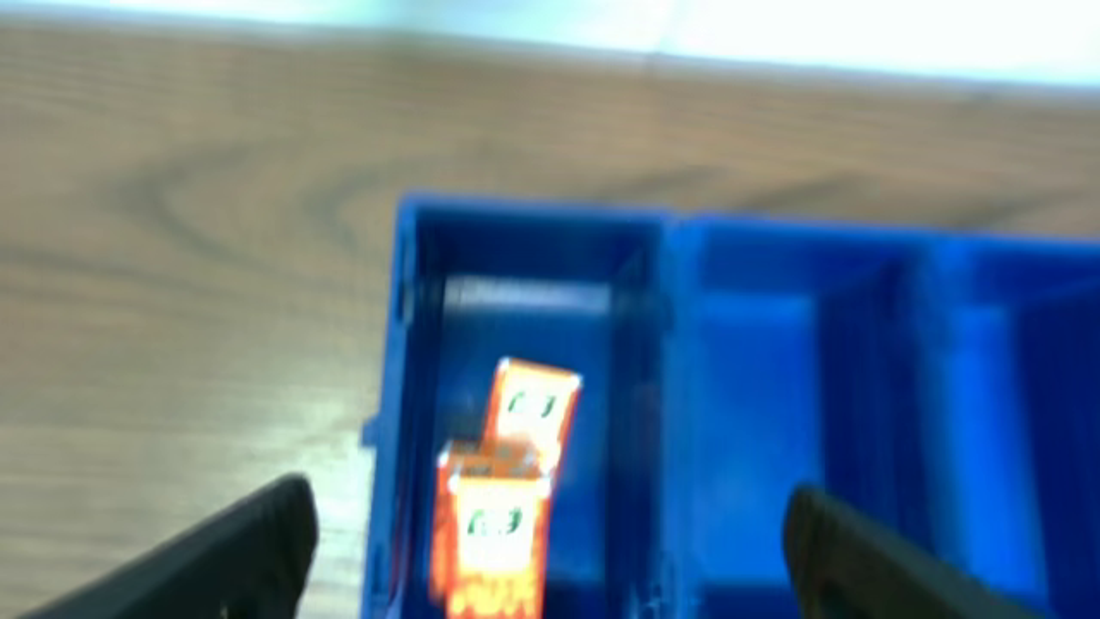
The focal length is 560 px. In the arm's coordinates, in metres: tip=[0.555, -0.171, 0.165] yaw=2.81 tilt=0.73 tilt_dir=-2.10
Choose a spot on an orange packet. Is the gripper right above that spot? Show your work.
Orange packet: at (537, 389)
Spot straight below the gripper: (506, 483)
Offset right in the picture ≈ 0.012 m
Offset up in the picture ≈ 0.036 m
Picture right, in the arm's axes = (cos(yaw), sin(yaw)) = (cos(2.81), sin(2.81)) = (-0.946, 0.326)
Picture up, in the arm's axes = (-sin(yaw), cos(yaw)) = (-0.326, -0.946)
Move = offset right × picture right + offset up × picture up = 0.012 × (-0.946, 0.326) + 0.036 × (-0.326, -0.946) = (-0.023, -0.030) m
New position = tip + move = (0.555, -0.171) + (-0.023, -0.030) = (0.532, -0.201) m
Length of the move = √((-0.023)² + (-0.030)²) = 0.038 m
Lined up (within 0.02 m)? 0.038 ≥ 0.02, so no
